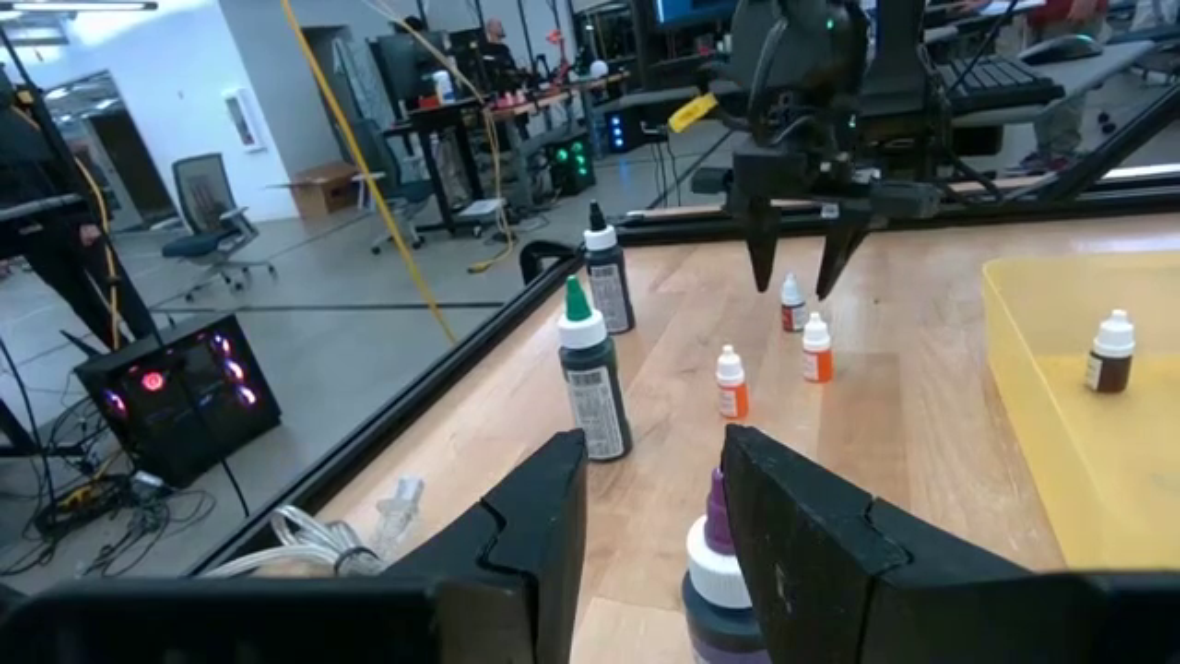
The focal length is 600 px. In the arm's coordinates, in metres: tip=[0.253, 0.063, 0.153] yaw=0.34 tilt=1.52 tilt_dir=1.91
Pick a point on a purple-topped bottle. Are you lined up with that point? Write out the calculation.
Purple-topped bottle: pixel (712, 569)
Spot straight below the gripper: below the image
Offset right in the image ≈ 0.015 m
Offset up in the image ≈ 0.068 m
Image right, in the arm's axes = (cos(yaw), sin(yaw)) = (cos(0.34), sin(0.34)) = (0.943, 0.333)
Image up, in the arm's axes = (-sin(yaw), cos(yaw)) = (-0.333, 0.943)
Move = offset right × image right + offset up × image up = 0.015 × (0.943, 0.333) + 0.068 × (-0.333, 0.943) = (-0.008, 0.069) m
Target = tip + move = (0.253, 0.063) + (-0.008, 0.069) = (0.245, 0.132) m
Length of the move = √((-0.008)² + 0.069²) = 0.069 m
Lined up (within 0.02 m)? 0.069 ≥ 0.02, so no
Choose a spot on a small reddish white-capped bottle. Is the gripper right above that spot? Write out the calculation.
Small reddish white-capped bottle: pixel (793, 305)
Spot straight below the gripper: below the image
Offset right in the image ≈ 0.136 m
Offset up in the image ≈ 0.375 m
Image right, in the arm's axes = (cos(yaw), sin(yaw)) = (cos(0.34), sin(0.34)) = (0.943, 0.333)
Image up, in the arm's axes = (-sin(yaw), cos(yaw)) = (-0.333, 0.943)
Move = offset right × image right + offset up × image up = 0.136 × (0.943, 0.333) + 0.375 × (-0.333, 0.943) = (0.003, 0.399) m
Target = tip + move = (0.253, 0.063) + (0.003, 0.399) = (0.256, 0.462) m
Length of the move = √(0.003² + 0.399²) = 0.399 m
Lined up (within 0.02 m)? 0.399 ≥ 0.02, so no
